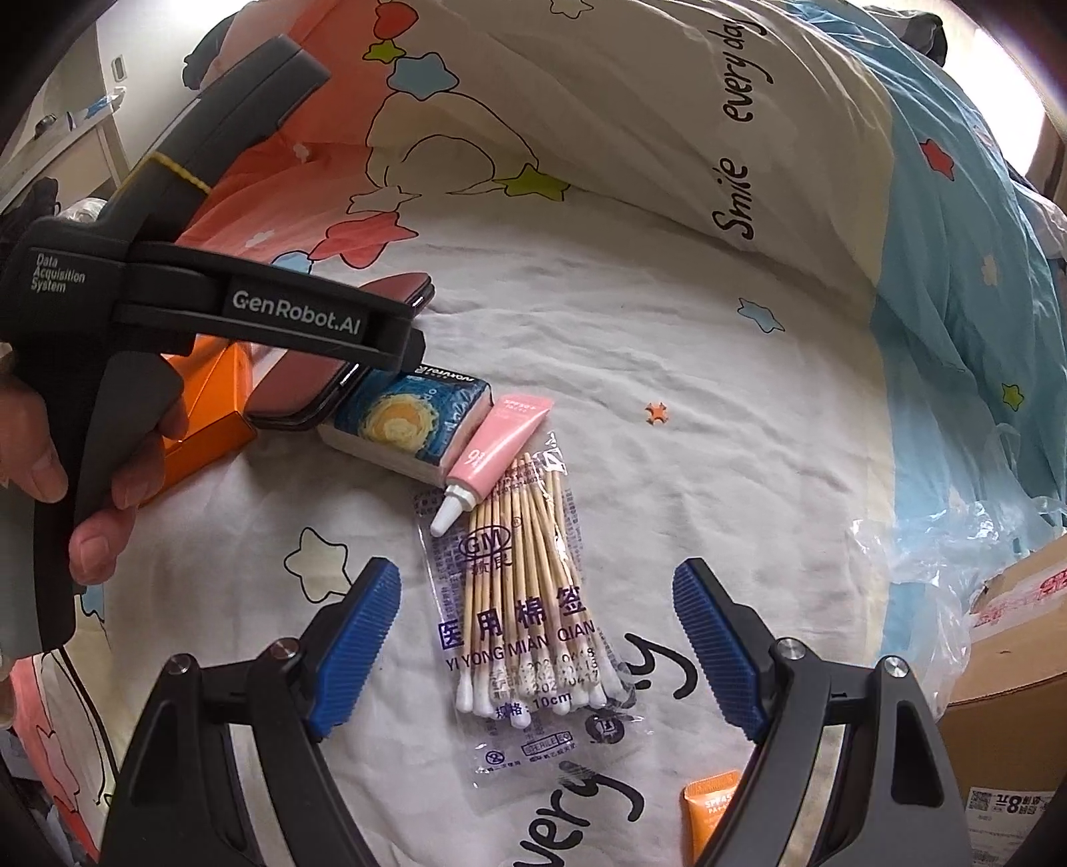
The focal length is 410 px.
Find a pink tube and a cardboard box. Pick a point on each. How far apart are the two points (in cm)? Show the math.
Pink tube: at (513, 419), depth ≈ 16.3 cm
Cardboard box: at (217, 374), depth ≈ 15.8 cm
Gap across the image ≈ 15.4 cm
Depth gap = 16.3 − 15.8 = 0.5 cm
Distance = √(gap across the image² + depth gap²) = √(15.4² + 0.5²) = 15.4 cm
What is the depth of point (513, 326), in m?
0.207
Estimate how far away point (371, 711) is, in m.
0.116
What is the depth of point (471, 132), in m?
0.273
